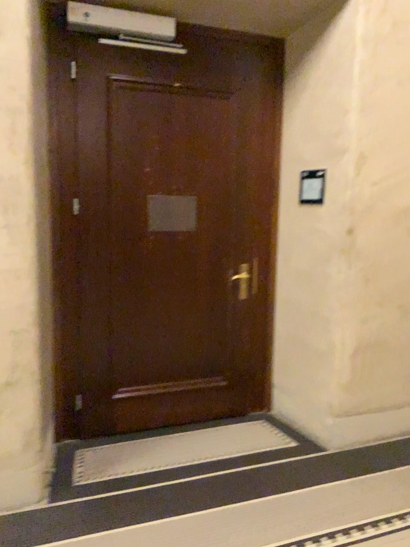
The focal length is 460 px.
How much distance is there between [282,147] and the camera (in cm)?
303

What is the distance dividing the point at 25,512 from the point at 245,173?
2267 millimetres

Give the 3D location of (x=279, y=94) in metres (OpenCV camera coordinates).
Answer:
(0.48, -1.16, 3.00)

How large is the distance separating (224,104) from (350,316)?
4.99 feet

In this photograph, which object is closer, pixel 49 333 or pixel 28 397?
pixel 28 397

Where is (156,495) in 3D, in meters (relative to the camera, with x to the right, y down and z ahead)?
(-0.25, 1.14, 2.33)

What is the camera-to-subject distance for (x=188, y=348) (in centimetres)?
304

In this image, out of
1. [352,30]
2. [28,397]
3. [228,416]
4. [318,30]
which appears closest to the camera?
[28,397]

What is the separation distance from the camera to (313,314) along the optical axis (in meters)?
2.87

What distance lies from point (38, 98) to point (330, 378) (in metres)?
2.34

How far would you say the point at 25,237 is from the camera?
208 cm

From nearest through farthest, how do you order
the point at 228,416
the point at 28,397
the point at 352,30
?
the point at 28,397
the point at 352,30
the point at 228,416

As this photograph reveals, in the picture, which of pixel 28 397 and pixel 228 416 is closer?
pixel 28 397

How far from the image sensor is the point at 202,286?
119 inches

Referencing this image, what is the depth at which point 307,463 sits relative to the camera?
2.66 metres

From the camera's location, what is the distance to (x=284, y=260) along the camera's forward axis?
3.10 m

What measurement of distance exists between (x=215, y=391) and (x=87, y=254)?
4.20 feet

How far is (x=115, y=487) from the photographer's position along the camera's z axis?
7.88 ft

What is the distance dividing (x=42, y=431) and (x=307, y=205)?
201cm

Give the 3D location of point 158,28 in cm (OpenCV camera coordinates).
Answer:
(-27, -138, 259)

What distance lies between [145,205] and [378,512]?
2.08 meters

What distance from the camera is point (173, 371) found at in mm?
3025
